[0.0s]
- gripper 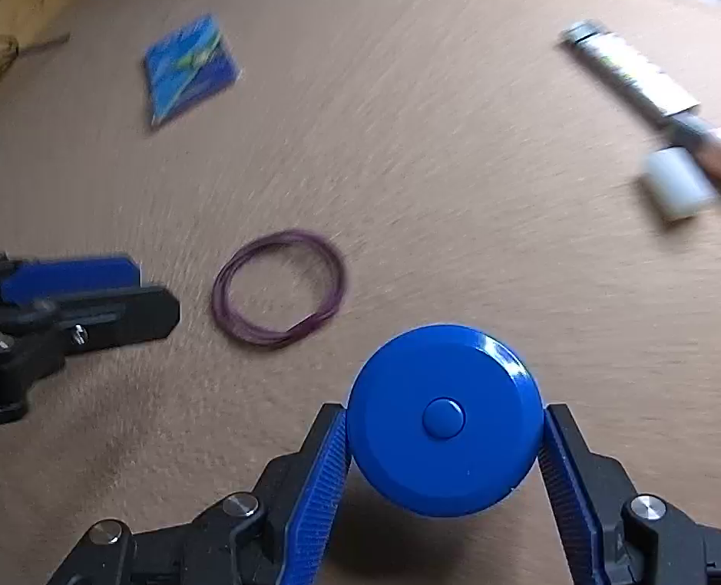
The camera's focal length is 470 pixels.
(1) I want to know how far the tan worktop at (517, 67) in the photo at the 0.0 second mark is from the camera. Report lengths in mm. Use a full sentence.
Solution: The tan worktop at (517, 67) in the photo at the 0.0 second mark is at a depth of 214 millimetres.
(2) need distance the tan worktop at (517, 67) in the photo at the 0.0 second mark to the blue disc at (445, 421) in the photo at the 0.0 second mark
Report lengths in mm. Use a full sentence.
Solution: The distance of the tan worktop at (517, 67) in the photo at the 0.0 second mark from the blue disc at (445, 421) in the photo at the 0.0 second mark is about 189 millimetres.
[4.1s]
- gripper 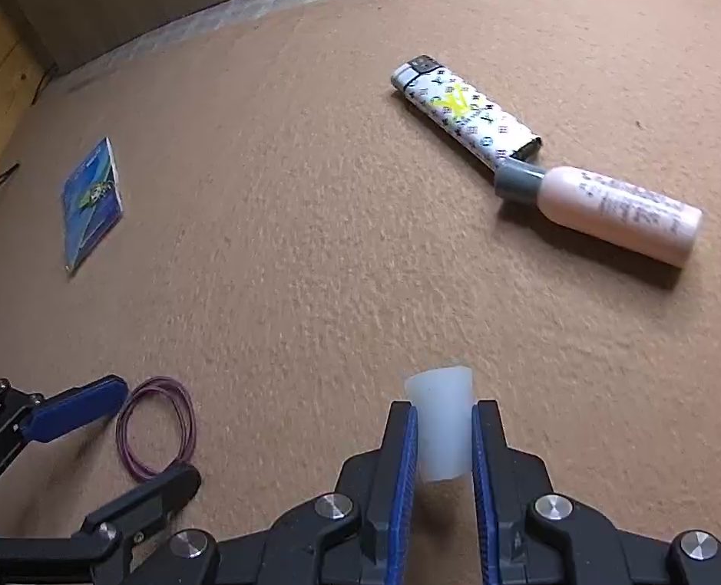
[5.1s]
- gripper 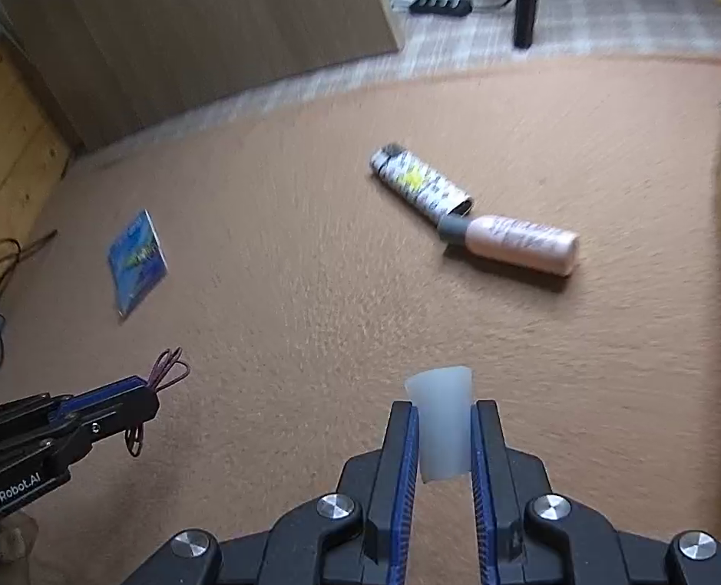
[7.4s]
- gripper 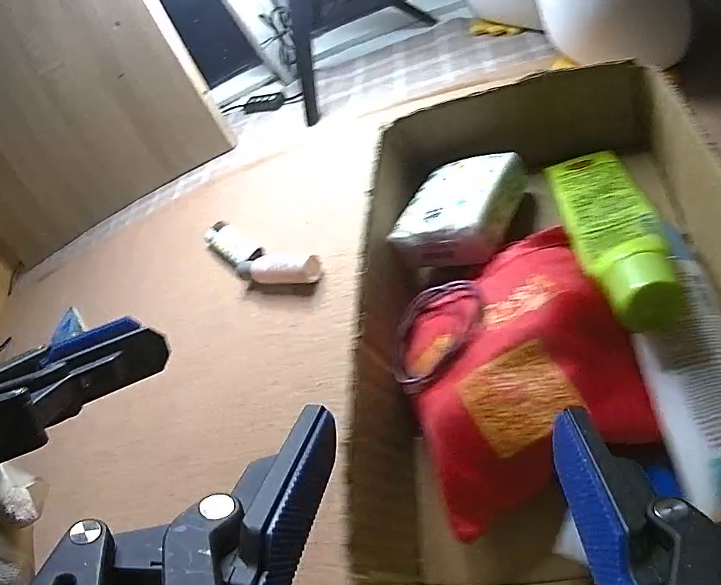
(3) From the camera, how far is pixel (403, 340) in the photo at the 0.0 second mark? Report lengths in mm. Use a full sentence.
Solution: The distance from the camera to pixel (403, 340) in the photo at the 0.0 second mark comes out to 119 millimetres.
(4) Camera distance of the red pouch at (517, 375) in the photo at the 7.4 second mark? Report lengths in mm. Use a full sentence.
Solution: Along the camera's viewing axis, the red pouch at (517, 375) in the photo at the 7.4 second mark is 169 millimetres out.
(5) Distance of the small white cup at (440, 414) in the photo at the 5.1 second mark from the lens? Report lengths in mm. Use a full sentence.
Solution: The distance from the camera to the small white cup at (440, 414) in the photo at the 5.1 second mark is 113 millimetres.
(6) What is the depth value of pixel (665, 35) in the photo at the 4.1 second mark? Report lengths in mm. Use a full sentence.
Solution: Along the camera's viewing axis, pixel (665, 35) in the photo at the 4.1 second mark is 167 millimetres out.
